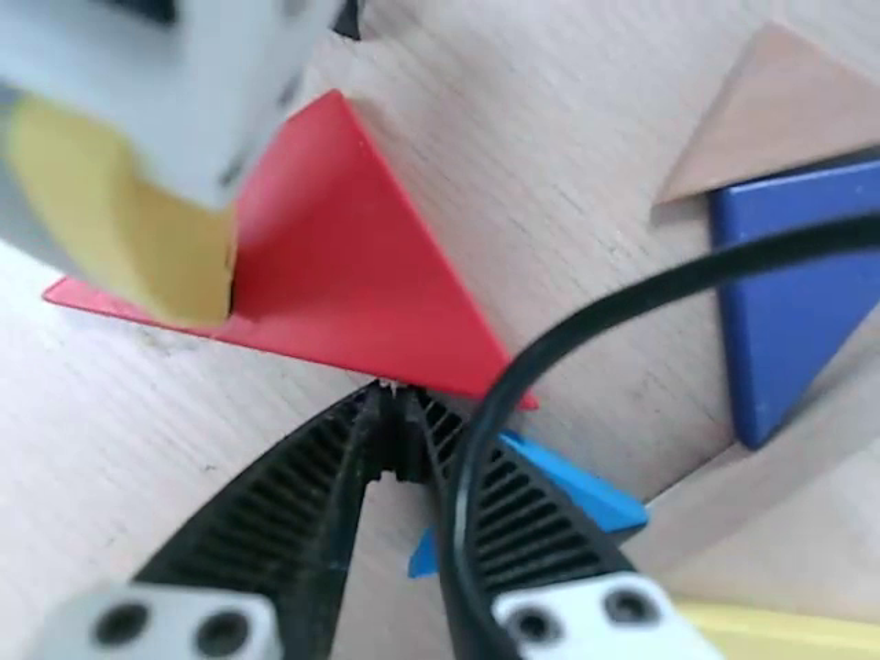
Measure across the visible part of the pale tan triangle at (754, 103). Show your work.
Real size: about 2.2 cm
Opposite edges: (741, 56), (774, 171)
Apparent size = sqrt((774 - 741)^2 + (171 - 56)^2) = 120 px
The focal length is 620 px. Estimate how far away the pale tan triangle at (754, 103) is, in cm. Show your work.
Distance from the camera = focal length * real size / apparent size = 620 * 2.2 / 120 = 11.4 cm
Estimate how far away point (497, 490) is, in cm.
9.7
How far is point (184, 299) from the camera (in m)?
0.08
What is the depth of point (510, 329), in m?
0.12
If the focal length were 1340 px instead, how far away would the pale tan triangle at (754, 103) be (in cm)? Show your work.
Distance from the camera = focal length * real size / apparent size = 1340 * 2.2 / 120 = 24.6 cm
